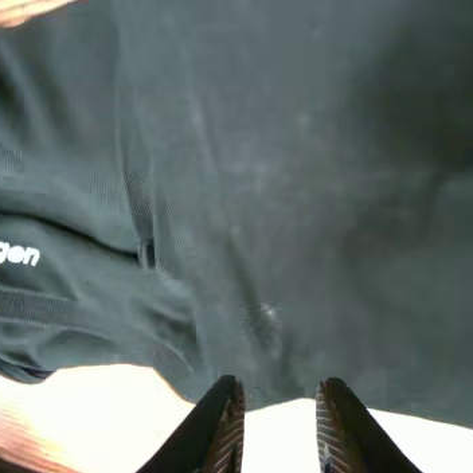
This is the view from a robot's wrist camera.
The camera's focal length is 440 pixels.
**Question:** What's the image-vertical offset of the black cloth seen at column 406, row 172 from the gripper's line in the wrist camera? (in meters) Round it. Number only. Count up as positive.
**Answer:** +0.03

